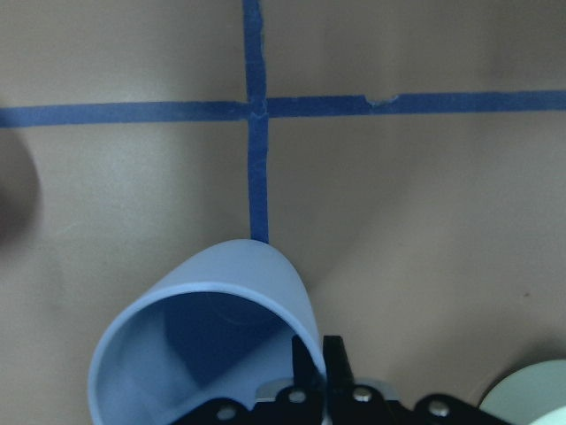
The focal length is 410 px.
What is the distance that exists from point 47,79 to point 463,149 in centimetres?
21.2

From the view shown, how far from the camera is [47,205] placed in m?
0.23

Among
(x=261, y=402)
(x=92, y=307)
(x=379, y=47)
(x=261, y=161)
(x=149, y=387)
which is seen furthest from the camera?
(x=92, y=307)

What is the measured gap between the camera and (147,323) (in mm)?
182

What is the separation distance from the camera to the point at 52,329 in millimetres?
255

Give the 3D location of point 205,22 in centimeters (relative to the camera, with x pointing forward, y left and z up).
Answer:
(19.4, 4.0, 8.9)

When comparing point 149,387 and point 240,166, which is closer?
point 149,387

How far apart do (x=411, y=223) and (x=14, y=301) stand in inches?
9.39

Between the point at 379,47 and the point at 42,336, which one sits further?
the point at 42,336

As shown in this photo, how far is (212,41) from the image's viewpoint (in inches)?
7.73

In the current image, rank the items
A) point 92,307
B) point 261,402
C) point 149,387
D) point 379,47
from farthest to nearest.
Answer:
point 92,307, point 379,47, point 149,387, point 261,402

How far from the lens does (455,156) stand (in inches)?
8.39

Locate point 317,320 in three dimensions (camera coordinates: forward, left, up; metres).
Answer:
(0.249, -0.016, -0.065)

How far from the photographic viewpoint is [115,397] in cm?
15.2

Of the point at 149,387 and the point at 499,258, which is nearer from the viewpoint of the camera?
the point at 149,387

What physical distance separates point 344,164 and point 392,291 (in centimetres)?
8.2

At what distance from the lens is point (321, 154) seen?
214 millimetres

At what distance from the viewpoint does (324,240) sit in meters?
0.23

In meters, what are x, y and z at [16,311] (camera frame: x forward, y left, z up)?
(0.251, 0.167, -0.060)

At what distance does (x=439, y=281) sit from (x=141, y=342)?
162 mm

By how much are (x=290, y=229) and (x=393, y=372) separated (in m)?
0.12

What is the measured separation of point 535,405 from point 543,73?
0.562ft

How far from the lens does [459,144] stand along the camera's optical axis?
21.1 cm
